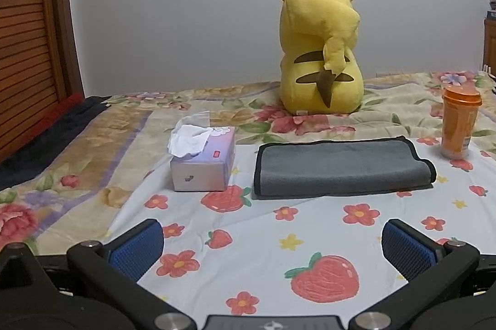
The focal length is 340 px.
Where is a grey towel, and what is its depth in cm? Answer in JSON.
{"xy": [364, 167], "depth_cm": 56.6}
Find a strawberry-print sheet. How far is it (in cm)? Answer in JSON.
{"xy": [237, 253], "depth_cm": 40.4}
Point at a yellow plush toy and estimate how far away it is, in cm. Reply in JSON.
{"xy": [318, 18], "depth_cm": 80.5}
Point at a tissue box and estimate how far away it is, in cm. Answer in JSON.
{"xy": [207, 171], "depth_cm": 53.2}
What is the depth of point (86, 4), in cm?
166.9
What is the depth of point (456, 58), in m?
1.883
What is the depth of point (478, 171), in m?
0.555
